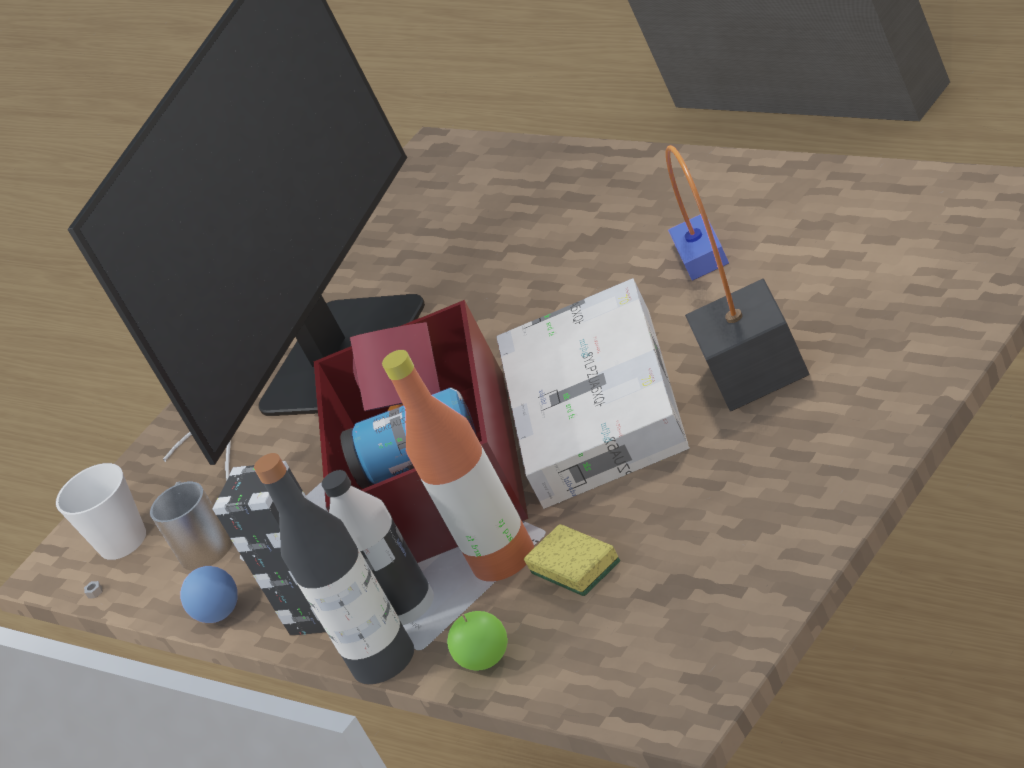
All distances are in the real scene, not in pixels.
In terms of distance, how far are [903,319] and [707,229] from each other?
0.260 m

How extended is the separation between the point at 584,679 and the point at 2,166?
3280mm

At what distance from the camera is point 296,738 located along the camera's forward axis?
106.03 inches

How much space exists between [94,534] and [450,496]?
587mm

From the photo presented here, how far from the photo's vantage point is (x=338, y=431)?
362.4cm

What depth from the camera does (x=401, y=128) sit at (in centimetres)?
564.9

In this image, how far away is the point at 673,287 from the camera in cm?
370.9

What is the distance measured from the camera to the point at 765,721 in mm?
4012

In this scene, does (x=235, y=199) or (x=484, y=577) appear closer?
(x=484, y=577)

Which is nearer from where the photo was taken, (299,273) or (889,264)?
(889,264)

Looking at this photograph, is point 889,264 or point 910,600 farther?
point 910,600

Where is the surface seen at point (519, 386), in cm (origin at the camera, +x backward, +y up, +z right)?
(-358.0, -0.3, 0.9)

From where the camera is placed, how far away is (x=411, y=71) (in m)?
5.806

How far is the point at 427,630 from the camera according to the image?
338.1 cm

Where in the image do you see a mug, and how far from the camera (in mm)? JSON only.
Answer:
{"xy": [373, 356], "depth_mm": 3517}

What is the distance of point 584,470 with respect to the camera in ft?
11.299

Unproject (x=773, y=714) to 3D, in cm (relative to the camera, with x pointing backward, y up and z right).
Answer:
(-401.6, -43.8, 34.7)

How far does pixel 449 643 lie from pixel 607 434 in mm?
328
